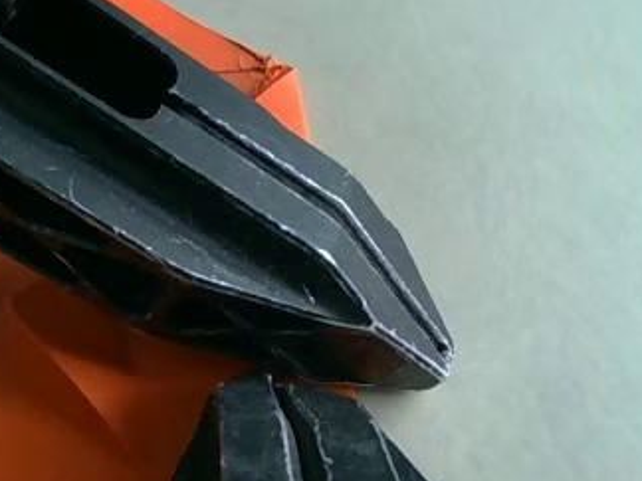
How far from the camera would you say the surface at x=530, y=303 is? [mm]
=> 120 millimeters
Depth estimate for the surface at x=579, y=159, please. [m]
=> 0.137 meters
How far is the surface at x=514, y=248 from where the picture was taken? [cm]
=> 12.6 centimeters
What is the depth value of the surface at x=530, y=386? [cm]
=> 11.3 centimeters
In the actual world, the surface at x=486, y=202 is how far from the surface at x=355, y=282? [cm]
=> 4.3 centimeters
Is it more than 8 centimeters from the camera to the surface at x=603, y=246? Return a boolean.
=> true
